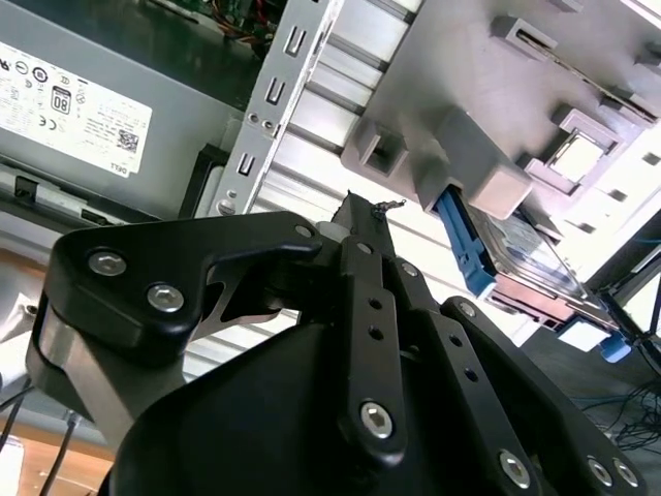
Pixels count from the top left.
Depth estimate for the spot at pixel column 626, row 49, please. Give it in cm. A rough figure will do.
The spot at pixel column 626, row 49 sits about 31 cm away.
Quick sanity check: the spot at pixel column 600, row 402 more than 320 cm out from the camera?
no
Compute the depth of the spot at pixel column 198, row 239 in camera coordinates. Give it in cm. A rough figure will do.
9 cm.
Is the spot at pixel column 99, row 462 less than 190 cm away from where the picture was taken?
yes
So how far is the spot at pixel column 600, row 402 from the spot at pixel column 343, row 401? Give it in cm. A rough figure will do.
Just about 211 cm.
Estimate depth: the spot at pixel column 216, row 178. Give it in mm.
201 mm or so.
